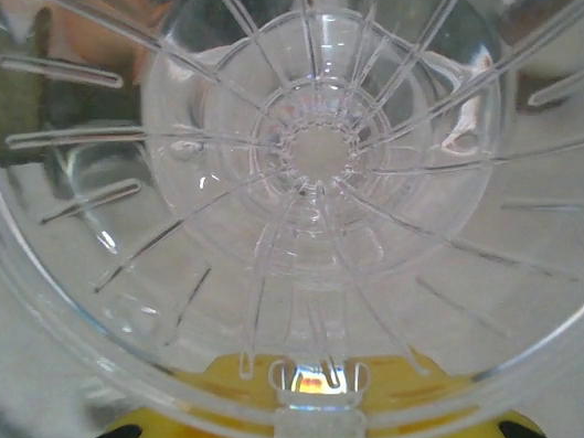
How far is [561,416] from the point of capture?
0.693 ft

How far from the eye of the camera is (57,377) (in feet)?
0.908

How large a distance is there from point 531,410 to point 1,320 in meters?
0.328

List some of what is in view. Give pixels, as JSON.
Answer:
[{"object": "clear dripper", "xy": [309, 159]}]

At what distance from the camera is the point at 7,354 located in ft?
0.948

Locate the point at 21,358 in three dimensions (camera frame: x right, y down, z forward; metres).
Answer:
(-0.176, 0.091, 0.286)

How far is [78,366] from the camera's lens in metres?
0.275

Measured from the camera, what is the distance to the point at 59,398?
10.73 inches

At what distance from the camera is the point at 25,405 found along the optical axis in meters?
0.276

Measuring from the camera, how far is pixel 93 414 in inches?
10.43

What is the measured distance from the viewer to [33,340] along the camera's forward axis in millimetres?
287

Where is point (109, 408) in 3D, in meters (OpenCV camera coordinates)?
(-0.110, 0.114, 0.264)
